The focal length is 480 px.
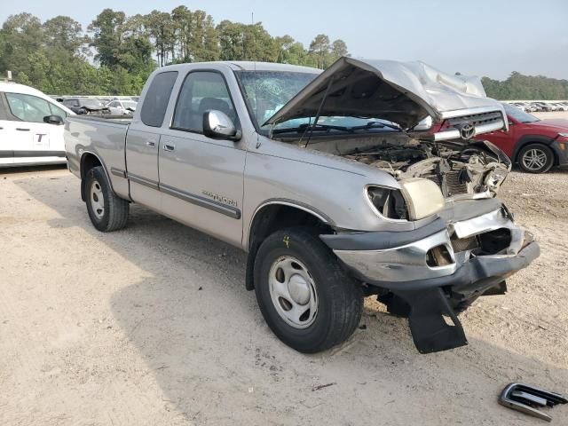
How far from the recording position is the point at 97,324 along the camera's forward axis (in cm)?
365

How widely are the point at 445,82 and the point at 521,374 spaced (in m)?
2.03

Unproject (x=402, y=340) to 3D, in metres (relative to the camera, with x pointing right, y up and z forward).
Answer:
(0.86, -0.93, 3.49)

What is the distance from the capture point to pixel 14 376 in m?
3.00

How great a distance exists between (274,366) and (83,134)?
4.25 m

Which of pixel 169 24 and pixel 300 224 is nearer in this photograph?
pixel 300 224

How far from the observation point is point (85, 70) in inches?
2242

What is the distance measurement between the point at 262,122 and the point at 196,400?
2028 mm

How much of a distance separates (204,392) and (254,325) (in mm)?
861

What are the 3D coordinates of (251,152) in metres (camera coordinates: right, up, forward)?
(-0.24, 0.45, 3.54)

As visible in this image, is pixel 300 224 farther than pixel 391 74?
Yes

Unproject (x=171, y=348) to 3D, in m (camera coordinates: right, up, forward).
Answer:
(-0.78, -0.94, 3.32)

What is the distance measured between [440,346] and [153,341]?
6.42 feet

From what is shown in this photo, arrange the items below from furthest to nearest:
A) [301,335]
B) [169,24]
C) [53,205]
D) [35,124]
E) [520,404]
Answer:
[169,24], [35,124], [53,205], [301,335], [520,404]

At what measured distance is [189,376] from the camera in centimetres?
301

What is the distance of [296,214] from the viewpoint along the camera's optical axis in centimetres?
347

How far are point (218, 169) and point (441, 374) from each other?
2196mm

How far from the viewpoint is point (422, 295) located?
9.00 feet

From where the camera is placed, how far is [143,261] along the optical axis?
4.96 metres

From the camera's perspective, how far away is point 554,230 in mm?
6203

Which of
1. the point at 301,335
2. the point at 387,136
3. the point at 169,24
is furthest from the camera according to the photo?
the point at 169,24

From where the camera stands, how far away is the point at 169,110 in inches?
180

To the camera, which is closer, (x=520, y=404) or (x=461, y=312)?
(x=520, y=404)
